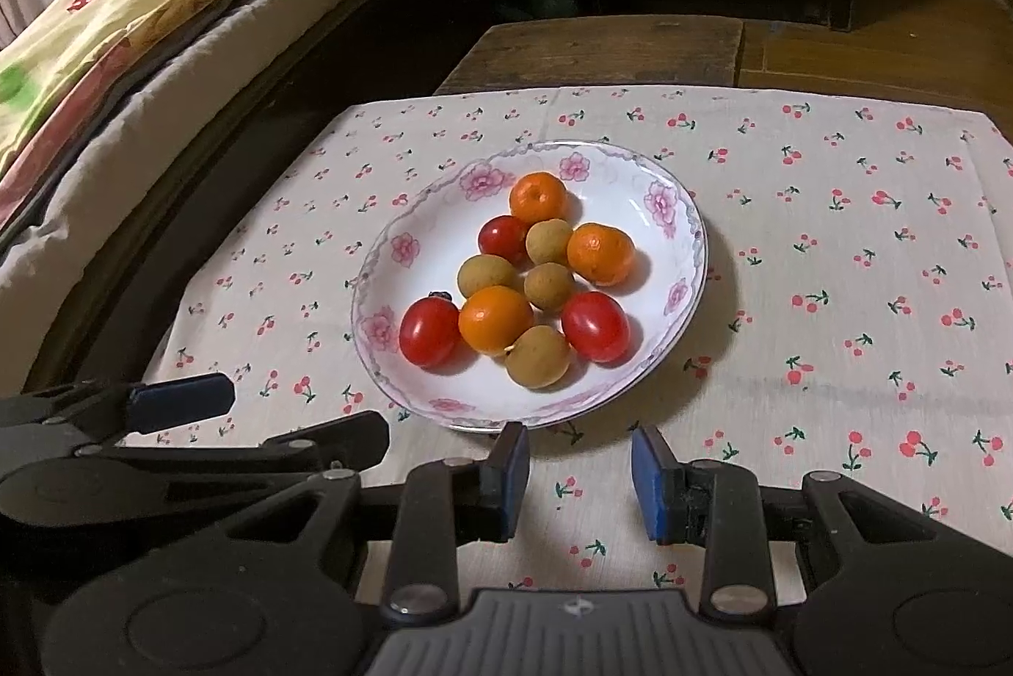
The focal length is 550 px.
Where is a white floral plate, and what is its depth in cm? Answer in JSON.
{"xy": [415, 259], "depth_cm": 31.1}
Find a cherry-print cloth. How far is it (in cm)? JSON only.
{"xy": [884, 331], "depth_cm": 23.8}
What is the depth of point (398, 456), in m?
0.257
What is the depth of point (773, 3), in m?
0.880
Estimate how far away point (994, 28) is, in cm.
82.5
